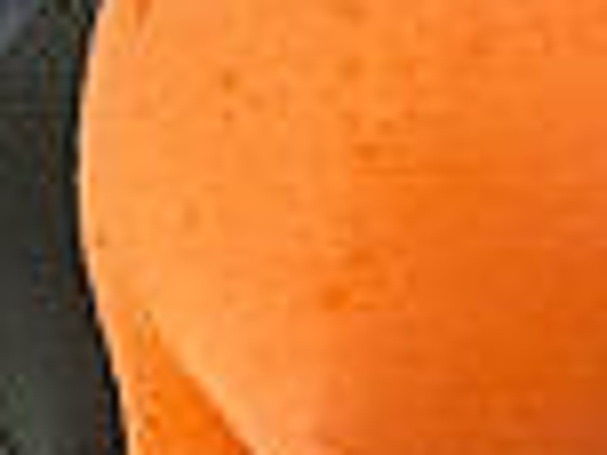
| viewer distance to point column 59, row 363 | 46.4 cm |
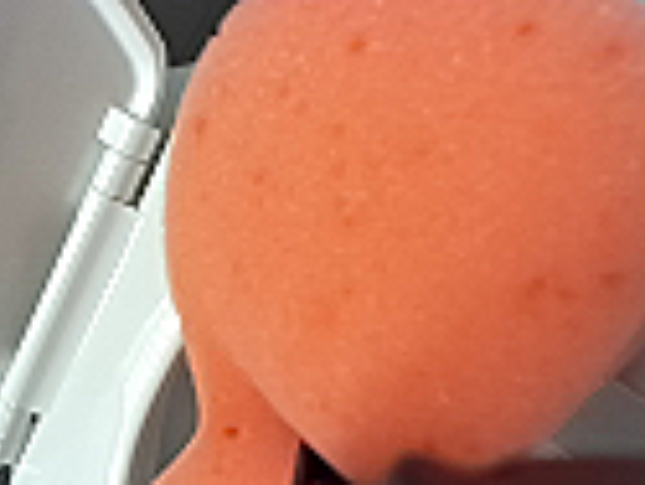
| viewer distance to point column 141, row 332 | 22.3 cm |
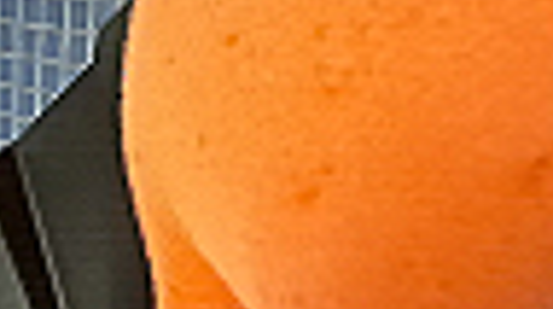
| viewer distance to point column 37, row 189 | 47.8 cm |
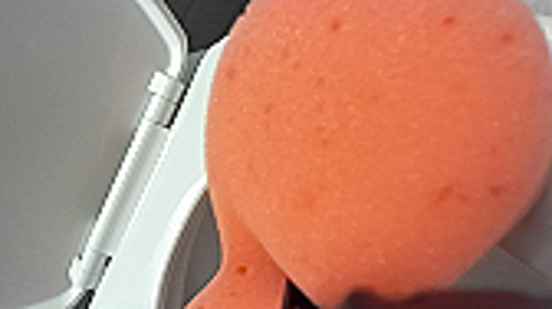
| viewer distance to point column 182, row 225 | 24.0 cm |
